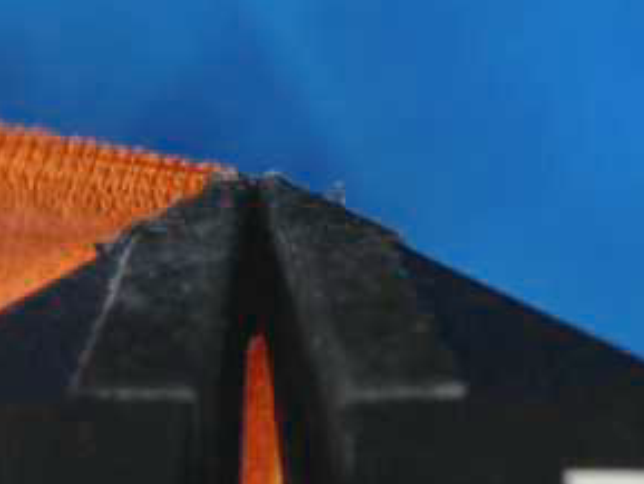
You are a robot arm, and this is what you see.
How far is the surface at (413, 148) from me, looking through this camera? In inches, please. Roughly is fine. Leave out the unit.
12
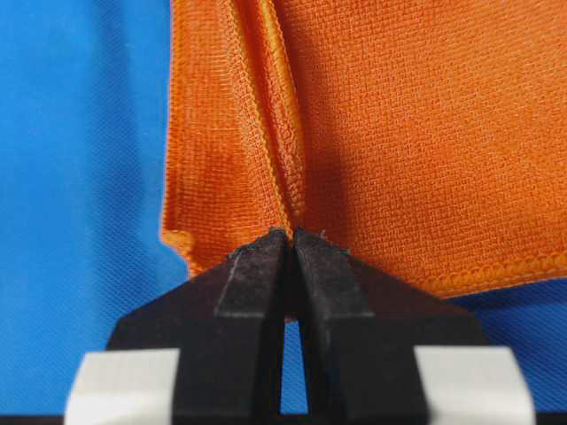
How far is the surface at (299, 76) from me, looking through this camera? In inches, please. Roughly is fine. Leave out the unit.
8
